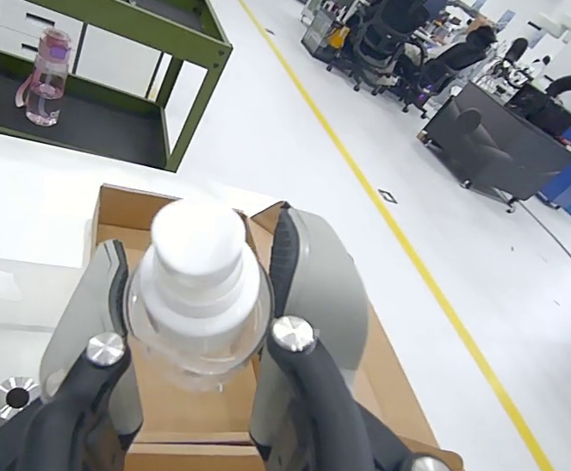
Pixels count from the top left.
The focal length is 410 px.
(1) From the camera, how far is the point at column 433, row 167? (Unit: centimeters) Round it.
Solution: 392
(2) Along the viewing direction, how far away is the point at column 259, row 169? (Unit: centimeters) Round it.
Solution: 220
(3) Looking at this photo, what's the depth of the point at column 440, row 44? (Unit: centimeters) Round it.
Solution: 500
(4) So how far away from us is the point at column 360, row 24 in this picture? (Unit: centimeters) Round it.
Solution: 462
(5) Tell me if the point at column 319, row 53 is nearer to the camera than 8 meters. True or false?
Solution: True.
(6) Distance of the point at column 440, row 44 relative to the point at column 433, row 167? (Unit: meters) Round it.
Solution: 1.96
